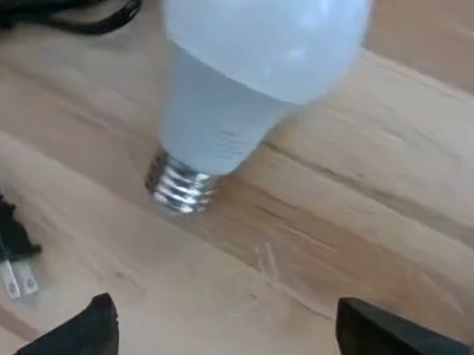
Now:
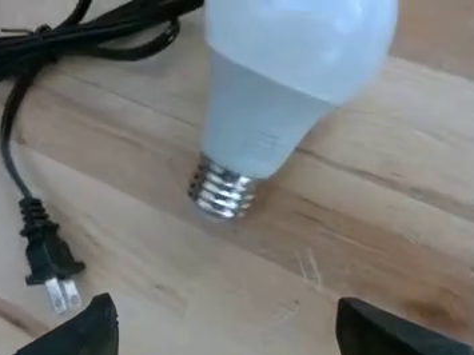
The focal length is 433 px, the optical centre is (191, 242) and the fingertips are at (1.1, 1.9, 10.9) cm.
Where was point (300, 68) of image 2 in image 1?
[260, 69]
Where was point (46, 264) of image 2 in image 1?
out of view
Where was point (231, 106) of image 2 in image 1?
[188, 102]
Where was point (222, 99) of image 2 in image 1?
[181, 94]
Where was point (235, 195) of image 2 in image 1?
[194, 191]
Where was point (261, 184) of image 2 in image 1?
[221, 179]
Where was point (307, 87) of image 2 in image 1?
[267, 88]
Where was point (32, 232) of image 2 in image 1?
out of view
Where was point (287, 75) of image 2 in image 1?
[247, 75]
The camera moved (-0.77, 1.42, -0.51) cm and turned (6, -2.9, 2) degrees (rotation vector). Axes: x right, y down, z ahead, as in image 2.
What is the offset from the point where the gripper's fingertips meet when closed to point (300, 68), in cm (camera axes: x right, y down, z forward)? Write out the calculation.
In image 1: (260, 69)
Lens distortion: small
With the camera's turn undone = (260, 69) rotated by (-6, 2.9, -2) degrees = (275, 116)
Parallax in y = 116 - 68 = 48 px
Pixels from centre = 116 - 242 = -126 px
Depth = (focal length * move down - pixels from centre * move ahead) / parallax = (433 * 1.42 - (-126) * (-0.51)) / 48 = (614.86 - 64.26) / 48 = 550.6 / 48 = 11.5 cm
Right of the camera = (x - centre x) * depth / focal length = (300 - 191) * 11.5 / 433 = 2.9 cm
Down from the camera = (y - centre y) * depth / focal length = (68 - 242) * 11.5 / 433 = -4.6 cm
From the fingertips = (right, down, depth) - fingertips = (2.9, -4.6, 11.5) - (1.1, 1.9, 10.9) = (1.8, -6.5, 0.6) cm
Is that point where the fingertips would close? no
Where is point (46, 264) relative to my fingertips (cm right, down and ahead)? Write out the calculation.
In image 1: out of view, so can't triangulate
Depth ~ 18.5 cm
Right of the camera = (x - centre x) * depth / focal length = (46 - 191) * 18.5 / 433 = -6.2 cm
Down from the camera = (y - centre y) * depth / focal length = (264 - 242) * 18.5 / 433 = 0.9 cm
From the fingertips = (right, down, depth) - fingertips = (-6.2, 0.9, 18.5) - (1.1, 1.9, 10.9) = (-7.3, -1.0, 7.6) cm
Is that point where the fingertips would close? no
